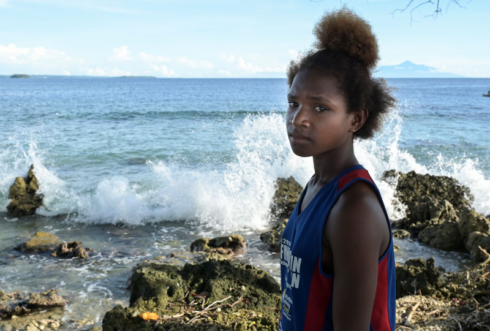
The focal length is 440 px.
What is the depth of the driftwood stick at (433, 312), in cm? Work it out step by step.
Endpoints: (426, 315), (439, 309)
Actual size ≈ 11.8 cm
Size in pixels = √((439 − 426)² + (315 − 309)²) = 14 px
Depth = focal length × actual size / size in pixels = 440 × 11.8 / 14 = 370.9 cm
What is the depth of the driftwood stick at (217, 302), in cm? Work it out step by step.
Endpoints: (204, 310), (230, 295)
Actual size ≈ 22.3 cm
Size in pixels = √((230 − 204)² + (310 − 295)²) = 30 px
Depth = focal length × actual size / size in pixels = 440 × 22.3 / 30 = 327.1 cm
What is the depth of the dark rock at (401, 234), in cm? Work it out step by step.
Endpoints: (392, 234), (410, 234)
Actual size ≈ 31.7 cm
Size in pixels = 410 − 392 = 18 px
Depth = focal length × actual size / size in pixels = 440 × 31.7 / 18 = 774.9 cm
